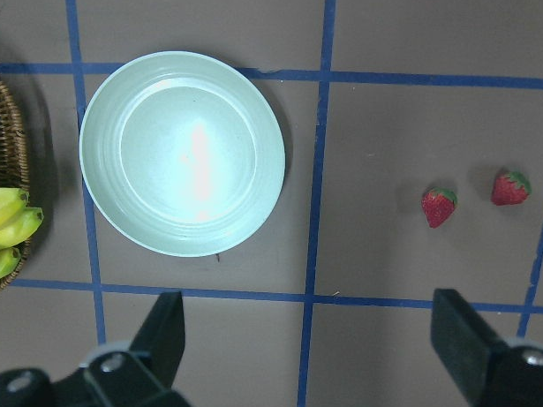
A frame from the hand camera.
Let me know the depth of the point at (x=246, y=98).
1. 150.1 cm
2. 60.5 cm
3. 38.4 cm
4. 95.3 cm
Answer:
3
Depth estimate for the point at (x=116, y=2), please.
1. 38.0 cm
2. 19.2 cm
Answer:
1
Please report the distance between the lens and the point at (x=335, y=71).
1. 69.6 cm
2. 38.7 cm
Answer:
2
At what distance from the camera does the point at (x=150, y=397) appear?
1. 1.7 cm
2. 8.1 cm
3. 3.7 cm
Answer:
2
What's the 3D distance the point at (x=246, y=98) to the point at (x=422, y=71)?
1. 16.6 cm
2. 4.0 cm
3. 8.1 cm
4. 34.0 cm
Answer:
1
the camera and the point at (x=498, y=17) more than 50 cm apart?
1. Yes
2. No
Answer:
2
